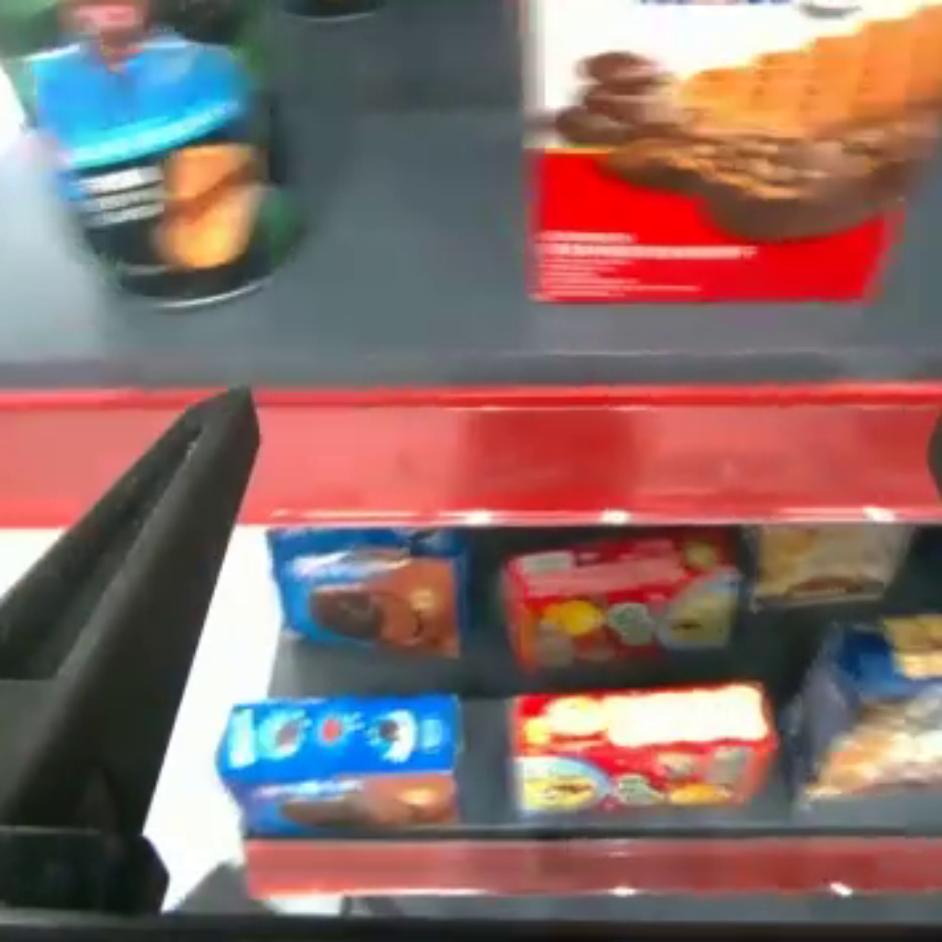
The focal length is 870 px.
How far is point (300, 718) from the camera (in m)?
0.471
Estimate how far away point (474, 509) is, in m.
0.242
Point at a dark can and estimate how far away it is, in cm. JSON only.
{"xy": [138, 70], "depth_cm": 19.8}
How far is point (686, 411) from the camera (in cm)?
22.7
